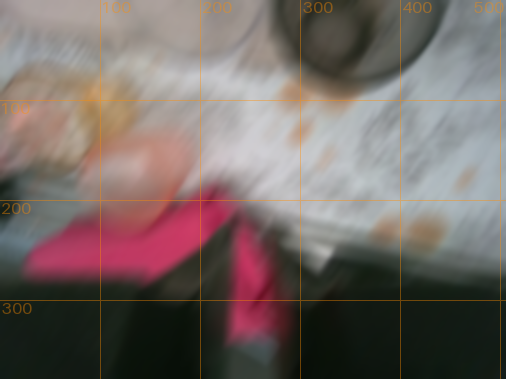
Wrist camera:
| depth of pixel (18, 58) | 33.7 centimeters. |
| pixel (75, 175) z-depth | 37.7 centimeters. |
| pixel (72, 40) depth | 32.0 centimeters. |
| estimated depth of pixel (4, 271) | 45.2 centimeters. |
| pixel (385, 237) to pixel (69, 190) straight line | 38.5 centimeters. |
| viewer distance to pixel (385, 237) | 34.2 centimeters. |
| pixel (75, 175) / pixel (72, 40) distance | 15.2 centimeters. |
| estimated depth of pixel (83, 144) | 36.0 centimeters. |
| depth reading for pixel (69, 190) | 38.8 centimeters. |
